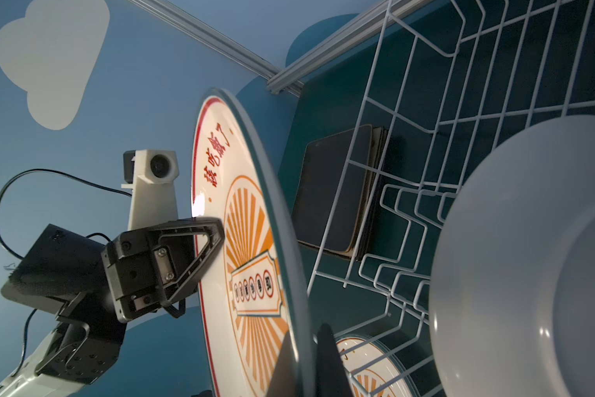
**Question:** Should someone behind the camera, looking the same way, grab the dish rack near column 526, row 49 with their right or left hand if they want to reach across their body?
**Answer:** left

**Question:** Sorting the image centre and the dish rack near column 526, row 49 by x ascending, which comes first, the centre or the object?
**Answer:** the centre

